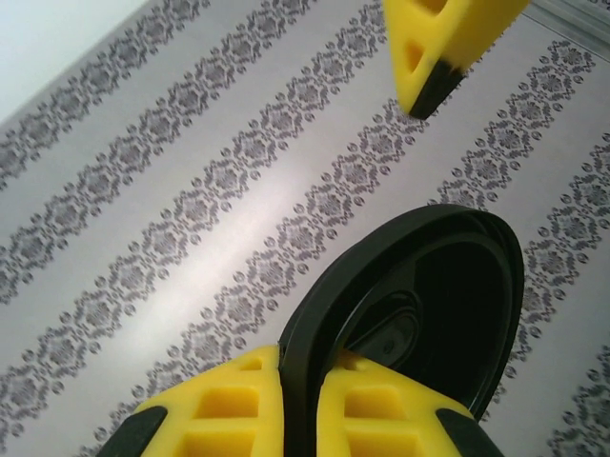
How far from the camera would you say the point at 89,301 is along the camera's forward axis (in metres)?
0.478

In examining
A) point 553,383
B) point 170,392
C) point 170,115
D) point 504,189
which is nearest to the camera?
point 170,392

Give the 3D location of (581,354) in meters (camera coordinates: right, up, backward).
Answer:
(0.337, -0.147, -0.441)

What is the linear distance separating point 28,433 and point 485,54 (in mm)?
799

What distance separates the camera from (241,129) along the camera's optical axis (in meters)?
0.544

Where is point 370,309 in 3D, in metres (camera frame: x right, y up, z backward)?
(0.019, -0.021, -0.100)

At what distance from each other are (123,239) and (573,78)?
688mm

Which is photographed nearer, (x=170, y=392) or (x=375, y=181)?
(x=170, y=392)

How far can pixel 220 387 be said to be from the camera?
0.072m

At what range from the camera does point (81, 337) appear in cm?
46.5

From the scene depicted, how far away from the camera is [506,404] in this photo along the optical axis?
16.86 inches

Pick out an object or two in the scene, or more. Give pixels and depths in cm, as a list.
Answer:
- black lid (419,286): 11.1 cm

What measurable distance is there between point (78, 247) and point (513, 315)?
0.528 metres

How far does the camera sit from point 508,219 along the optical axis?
0.493 metres

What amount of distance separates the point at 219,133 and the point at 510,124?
16.46 inches

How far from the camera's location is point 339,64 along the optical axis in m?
0.570

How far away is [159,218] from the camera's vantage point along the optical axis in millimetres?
508

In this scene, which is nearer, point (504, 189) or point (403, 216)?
point (403, 216)
